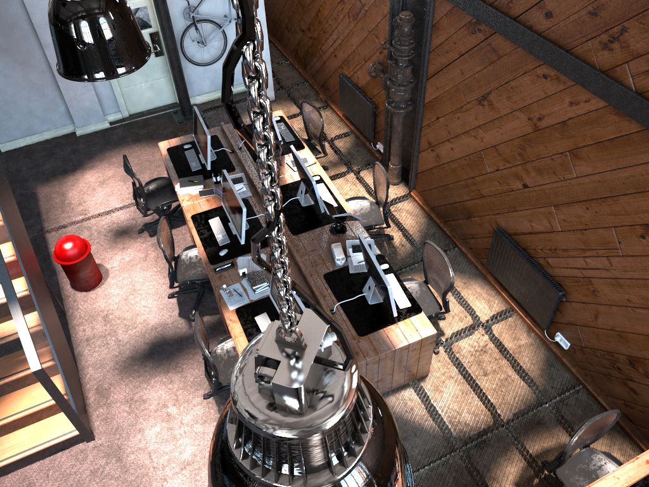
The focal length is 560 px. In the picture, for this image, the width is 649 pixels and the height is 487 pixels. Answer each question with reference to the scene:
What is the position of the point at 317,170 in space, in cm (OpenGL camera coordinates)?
(-8, 90, -688)

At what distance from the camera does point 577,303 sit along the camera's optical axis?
5303 mm

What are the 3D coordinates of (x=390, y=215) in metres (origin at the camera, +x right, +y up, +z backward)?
(0.87, 0.36, -7.36)

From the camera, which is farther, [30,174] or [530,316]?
[30,174]

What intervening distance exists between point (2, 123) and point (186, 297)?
4.43m

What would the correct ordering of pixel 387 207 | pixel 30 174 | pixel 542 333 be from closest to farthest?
pixel 542 333 → pixel 387 207 → pixel 30 174

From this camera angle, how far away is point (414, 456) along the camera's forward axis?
16.9 feet

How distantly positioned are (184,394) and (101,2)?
4.14 meters

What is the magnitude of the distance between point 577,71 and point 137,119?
6932mm

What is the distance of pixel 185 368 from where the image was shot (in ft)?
19.2

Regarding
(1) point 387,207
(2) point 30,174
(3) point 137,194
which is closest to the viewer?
(3) point 137,194

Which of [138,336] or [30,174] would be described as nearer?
[138,336]

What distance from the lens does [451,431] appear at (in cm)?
529

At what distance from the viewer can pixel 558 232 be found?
5210 millimetres

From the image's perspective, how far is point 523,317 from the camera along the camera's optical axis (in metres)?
6.11

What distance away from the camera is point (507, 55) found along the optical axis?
5.02 meters

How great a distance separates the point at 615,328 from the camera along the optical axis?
4.96 m

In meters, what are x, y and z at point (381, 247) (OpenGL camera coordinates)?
(0.71, -0.05, -6.96)

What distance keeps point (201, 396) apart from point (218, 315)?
1001mm

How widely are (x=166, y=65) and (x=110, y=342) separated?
481 cm

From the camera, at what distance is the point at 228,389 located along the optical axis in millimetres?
5586

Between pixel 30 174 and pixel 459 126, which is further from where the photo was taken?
pixel 30 174

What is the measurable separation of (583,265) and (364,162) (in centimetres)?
381
